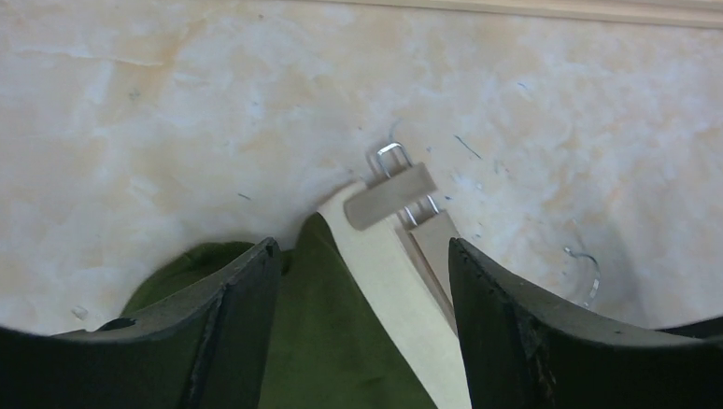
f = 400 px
the spot at pixel (104,62) depth from viewpoint (inches)	8.7
the spot at pixel (680,127) depth from viewpoint (inches)	13.1
the spot at pixel (227,286) depth from viewpoint (inches)	3.8
the spot at pixel (533,126) depth from viewpoint (inches)	11.6
the spot at pixel (100,53) depth from viewpoint (inches)	8.7
the spot at pixel (383,265) depth from viewpoint (inches)	10.3
the spot at pixel (680,127) distance from the spot at pixel (104,62) (inches)	16.8
camera depth of the spot at pixel (140,249) (inches)	8.8
